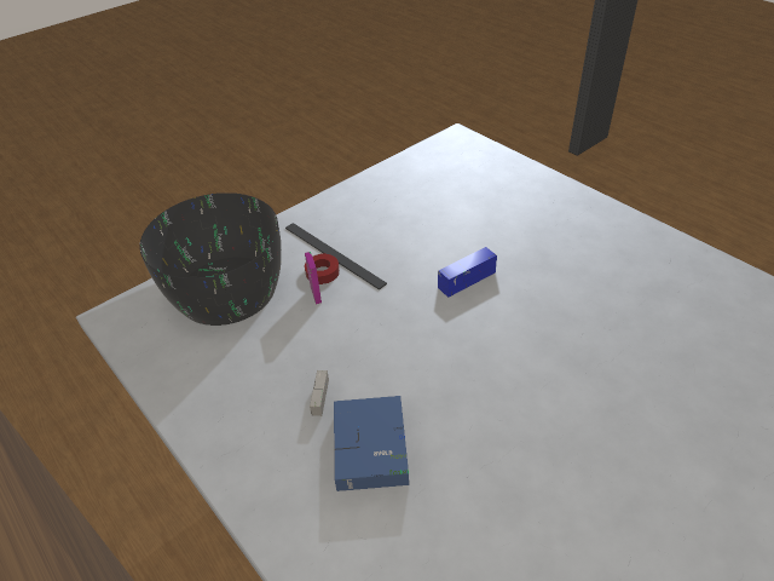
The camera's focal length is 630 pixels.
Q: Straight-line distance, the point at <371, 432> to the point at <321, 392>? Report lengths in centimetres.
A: 10.6 cm
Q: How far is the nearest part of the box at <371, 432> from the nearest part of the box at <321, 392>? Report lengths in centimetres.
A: 1.9 cm
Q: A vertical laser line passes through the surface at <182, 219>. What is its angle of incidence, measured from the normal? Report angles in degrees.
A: 86°
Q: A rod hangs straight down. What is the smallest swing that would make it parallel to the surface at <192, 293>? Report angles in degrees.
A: 4°
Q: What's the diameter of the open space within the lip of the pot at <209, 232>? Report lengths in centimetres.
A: 22.0 cm
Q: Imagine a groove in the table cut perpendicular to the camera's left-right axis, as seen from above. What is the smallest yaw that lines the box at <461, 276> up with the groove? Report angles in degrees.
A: 59°
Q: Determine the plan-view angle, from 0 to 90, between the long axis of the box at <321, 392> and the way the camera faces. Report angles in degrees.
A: 7°
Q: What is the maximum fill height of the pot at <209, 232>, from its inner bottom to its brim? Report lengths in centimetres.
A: 12.8 cm
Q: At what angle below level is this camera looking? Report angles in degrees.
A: 43°
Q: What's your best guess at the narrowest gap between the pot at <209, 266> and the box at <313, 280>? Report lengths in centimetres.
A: 4.0 cm
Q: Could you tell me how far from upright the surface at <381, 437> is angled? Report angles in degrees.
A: 90°
